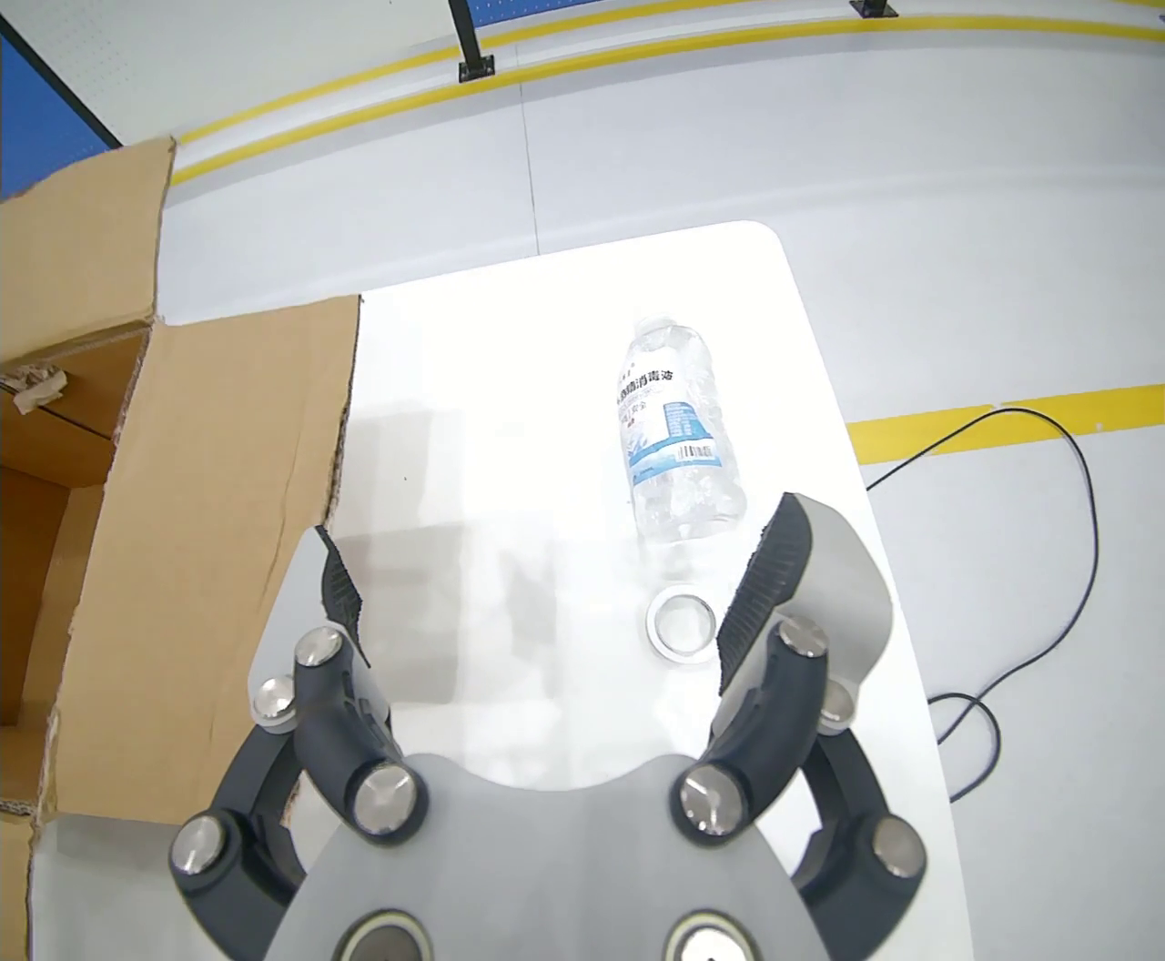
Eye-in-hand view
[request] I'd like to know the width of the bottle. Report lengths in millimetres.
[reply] 66 millimetres
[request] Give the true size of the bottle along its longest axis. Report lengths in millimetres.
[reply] 158 millimetres
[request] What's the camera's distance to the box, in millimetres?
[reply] 182 millimetres
